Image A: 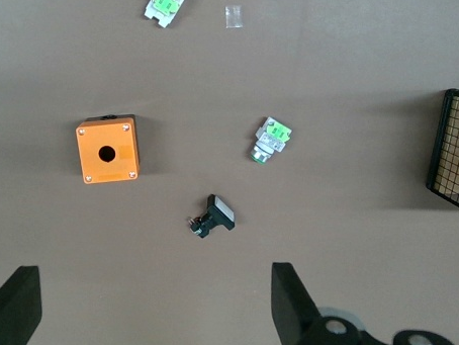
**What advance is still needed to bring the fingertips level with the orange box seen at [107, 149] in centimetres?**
35.2 cm

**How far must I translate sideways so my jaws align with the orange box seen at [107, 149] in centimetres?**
9.0 cm to the left

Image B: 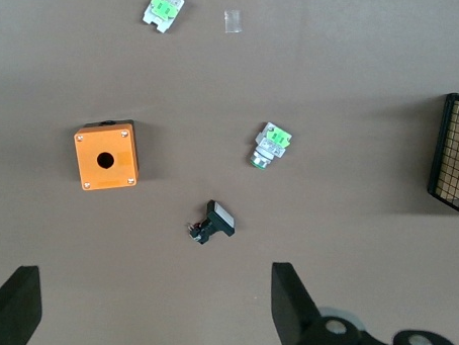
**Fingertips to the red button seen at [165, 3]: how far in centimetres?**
40.3 cm

